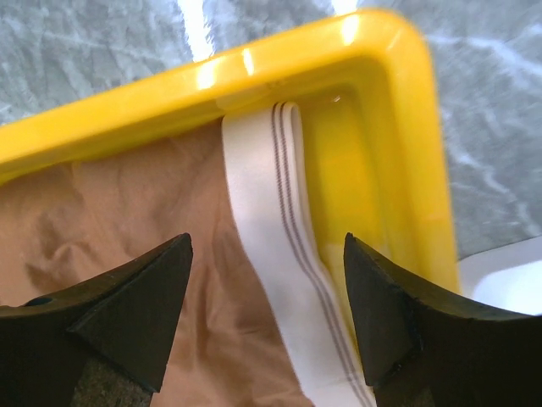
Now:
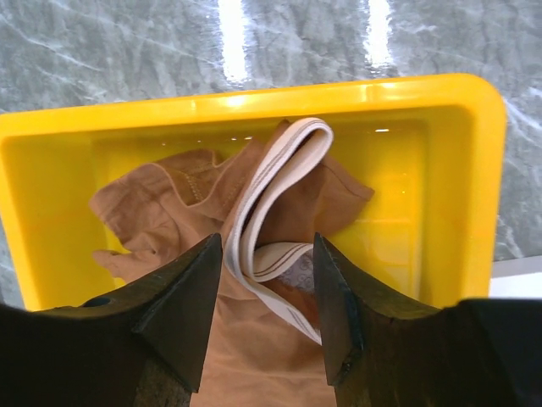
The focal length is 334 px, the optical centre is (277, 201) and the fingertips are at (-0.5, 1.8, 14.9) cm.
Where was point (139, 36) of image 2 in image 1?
[34, 29]
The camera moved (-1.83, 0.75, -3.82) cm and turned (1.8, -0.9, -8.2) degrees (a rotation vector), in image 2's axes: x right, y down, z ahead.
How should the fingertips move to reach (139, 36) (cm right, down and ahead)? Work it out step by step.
Match in image 1: (34, 29)
Lens distortion: small
With the camera's turn undone = (34, 29) rotated by (-1.8, 0.9, 8.2) degrees = (71, 12)
Disparity in x = 71 − 139 = -68 px
Pixels from centre = 71 − 277 = -206 px
Depth = (focal length × move right − pixels from centre × move ahead) ÷ disparity = (334 × (-1.83) − (-206) × (-3.82)) ÷ (-68) = (-611.22 − 786.92) ÷ (-68) = -1398.14 ÷ (-68) = 20.6 cm
Right of the camera ≈ -8.6 cm
Down from the camera ≈ -10.3 cm
From the fingertips = (right, down, depth) − fingertips = (-8.6, -10.3, 20.6) − (-0.5, 1.8, 14.9) = (-8.1, -12.1, 5.7) cm
Is that point where the fingertips would close? no
